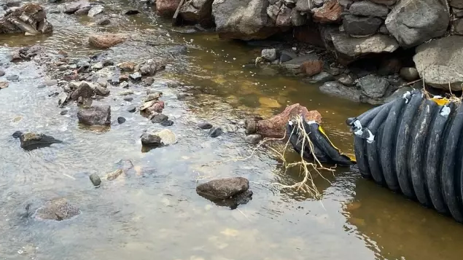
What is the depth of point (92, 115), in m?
5.66
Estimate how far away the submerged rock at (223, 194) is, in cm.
450.8
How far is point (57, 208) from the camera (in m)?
4.36
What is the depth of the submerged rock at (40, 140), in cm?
526.6
